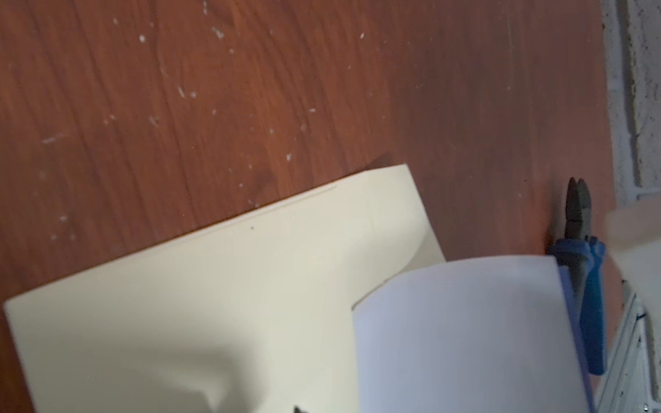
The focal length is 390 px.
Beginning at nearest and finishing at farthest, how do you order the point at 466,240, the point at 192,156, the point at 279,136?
the point at 192,156
the point at 279,136
the point at 466,240

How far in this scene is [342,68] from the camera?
13.9 cm

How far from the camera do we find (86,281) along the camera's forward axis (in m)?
0.074

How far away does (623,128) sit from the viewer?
498mm

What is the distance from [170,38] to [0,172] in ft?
0.155

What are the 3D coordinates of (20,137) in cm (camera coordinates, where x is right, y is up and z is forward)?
(-5.9, 1.2, 6.5)

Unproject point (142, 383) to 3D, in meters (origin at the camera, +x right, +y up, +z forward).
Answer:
(-0.043, -0.037, 0.082)

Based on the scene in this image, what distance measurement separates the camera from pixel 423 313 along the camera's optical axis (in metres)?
0.153

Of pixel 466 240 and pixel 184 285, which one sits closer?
pixel 184 285

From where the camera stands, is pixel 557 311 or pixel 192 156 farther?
pixel 557 311

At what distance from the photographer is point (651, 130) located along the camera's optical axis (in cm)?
48.5

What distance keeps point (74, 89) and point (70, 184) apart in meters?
0.019

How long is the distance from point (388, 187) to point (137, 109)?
0.099 m

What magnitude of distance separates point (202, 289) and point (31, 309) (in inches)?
1.48

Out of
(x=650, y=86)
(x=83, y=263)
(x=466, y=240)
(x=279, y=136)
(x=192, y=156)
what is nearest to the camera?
(x=83, y=263)

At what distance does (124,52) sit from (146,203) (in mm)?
32

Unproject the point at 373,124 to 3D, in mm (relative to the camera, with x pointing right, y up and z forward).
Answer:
(14, 28, 151)

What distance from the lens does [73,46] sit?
2.88 inches

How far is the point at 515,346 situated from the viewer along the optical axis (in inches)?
5.82

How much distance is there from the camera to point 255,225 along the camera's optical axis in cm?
10.8

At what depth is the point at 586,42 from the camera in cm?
38.0

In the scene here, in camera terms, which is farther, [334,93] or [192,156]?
[334,93]

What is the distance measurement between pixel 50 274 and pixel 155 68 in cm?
4.9
